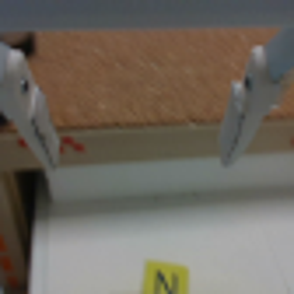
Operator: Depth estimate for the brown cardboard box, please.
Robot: Looking through the camera, the brown cardboard box is about 32.8 cm away.
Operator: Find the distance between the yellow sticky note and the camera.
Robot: Along the camera's viewing axis, the yellow sticky note is 27.5 cm out.
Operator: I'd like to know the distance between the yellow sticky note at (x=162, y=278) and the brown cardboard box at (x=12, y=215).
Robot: The Euclidean distance from the yellow sticky note at (x=162, y=278) to the brown cardboard box at (x=12, y=215) measures 14.6 cm.
